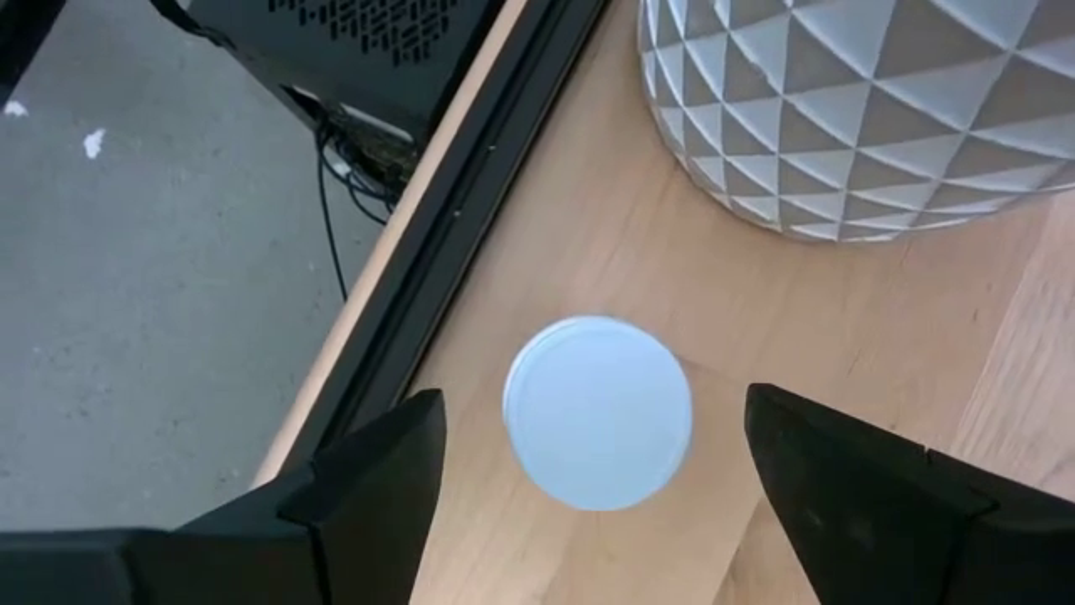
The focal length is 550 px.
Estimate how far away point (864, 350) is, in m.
0.167
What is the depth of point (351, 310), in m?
0.161
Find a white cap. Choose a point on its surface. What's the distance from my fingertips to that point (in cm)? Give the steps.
Where the fingertips would meet: pixel (592, 403), depth: about 11.0 cm
White cap: pixel (595, 389), depth: about 10.0 cm
Ahead = object depth - fingertip depth = 10.0 - 11.0 = -1.0 cm
Right of the fingertips: about 0.0 cm
Down from the fingertips: about -0.4 cm
Straight-line distance = sqrt(ahead^2 + right^2 + down^2) = sqrt((-1.0)^2 + 0.0^2 + (-0.4)^2) = 1.1 cm
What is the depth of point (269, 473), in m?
0.150
